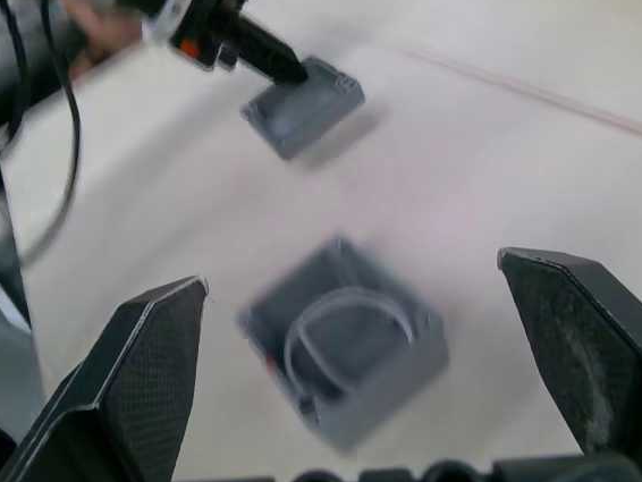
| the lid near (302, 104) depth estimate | 13 in |
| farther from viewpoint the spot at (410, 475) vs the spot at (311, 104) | The spot at (311, 104) |
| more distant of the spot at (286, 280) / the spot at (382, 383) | The spot at (286, 280) |
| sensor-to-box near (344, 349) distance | 8 in |
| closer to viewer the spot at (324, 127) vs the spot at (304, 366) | The spot at (304, 366) |
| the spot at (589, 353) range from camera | 3 in |
